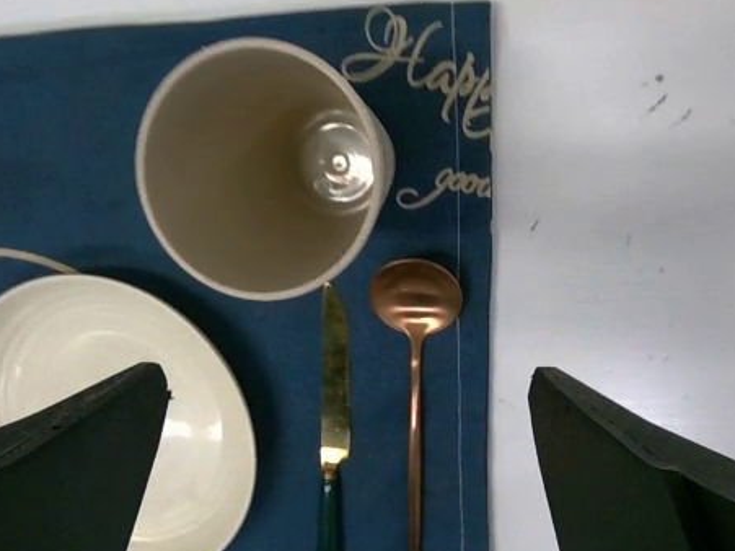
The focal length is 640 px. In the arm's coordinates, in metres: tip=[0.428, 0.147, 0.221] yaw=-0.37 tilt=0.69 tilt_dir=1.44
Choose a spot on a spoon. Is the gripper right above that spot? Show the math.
Spoon: pixel (414, 294)
Going straight down, the gripper lands at: (431, 264)
Error right in the picture ≈ -0.009 m
Error up in the picture ≈ -0.016 m
Picture right, in the arm's axes = (cos(yaw), sin(yaw)) = (cos(-0.37), sin(-0.37)) = (0.932, -0.362)
Picture up, in the arm's axes = (-sin(yaw), cos(yaw)) = (0.362, 0.932)
Move = error right * picture right + error up * picture up = -0.009 * (0.932, -0.362) + (-0.016) * (0.362, 0.932) = (-0.014, -0.012) m
New position = tip + move = (0.428, 0.147) + (-0.014, -0.012) = (0.414, 0.135) m
Distance to move = sqrt((-0.014)^2 + (-0.012)^2) = 0.018 m
Lined up (within 0.02 m)? 0.018 < 0.02, so yes
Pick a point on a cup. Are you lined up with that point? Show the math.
Cup: pixel (266, 163)
Going straight down, the gripper lands at: (431, 264)
Error right in the picture ≈ -0.078 m
Error up in the picture ≈ 0.049 m
Picture right, in the arm's axes = (cos(yaw), sin(yaw)) = (cos(-0.37), sin(-0.37)) = (0.932, -0.362)
Picture up, in the arm's axes = (-sin(yaw), cos(yaw)) = (0.362, 0.932)
Move = error right * picture right + error up * picture up = -0.078 * (0.932, -0.362) + 0.049 * (0.362, 0.932) = (-0.055, 0.074) m
New position = tip + move = (0.428, 0.147) + (-0.055, 0.074) = (0.373, 0.221) m
Distance to move = sqrt((-0.055)^2 + 0.074^2) = 0.092 m
Lined up (within 0.02 m)? 0.092 >= 0.02, so no
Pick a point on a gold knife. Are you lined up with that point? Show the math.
Gold knife: pixel (334, 414)
Going straight down, the gripper lands at: (431, 264)
Error right in the picture ≈ -0.056 m
Error up in the picture ≈ -0.093 m
Picture right, in the arm's axes = (cos(yaw), sin(yaw)) = (cos(-0.37), sin(-0.37)) = (0.932, -0.362)
Picture up, in the arm's axes = (-sin(yaw), cos(yaw)) = (0.362, 0.932)
Move = error right * picture right + error up * picture up = -0.056 * (0.932, -0.362) + (-0.093) * (0.362, 0.932) = (-0.086, -0.066) m
New position = tip + move = (0.428, 0.147) + (-0.086, -0.066) = (0.342, 0.081) m
Distance to move = sqrt((-0.086)^2 + (-0.066)^2) = 0.108 m
Lined up (within 0.02 m)? 0.108 >= 0.02, so no
